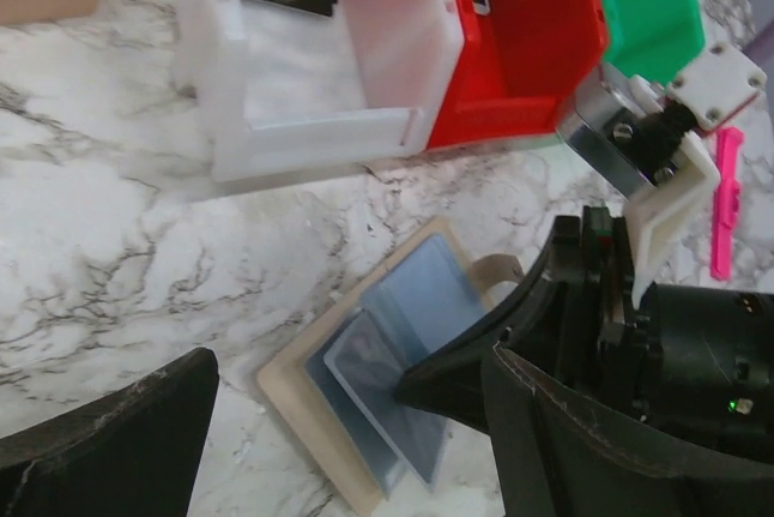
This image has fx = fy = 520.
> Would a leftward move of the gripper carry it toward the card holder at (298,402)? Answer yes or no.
yes
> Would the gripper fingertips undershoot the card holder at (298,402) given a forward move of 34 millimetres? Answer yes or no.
yes
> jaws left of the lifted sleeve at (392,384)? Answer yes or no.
yes
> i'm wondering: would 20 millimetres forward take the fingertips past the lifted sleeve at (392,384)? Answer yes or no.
no
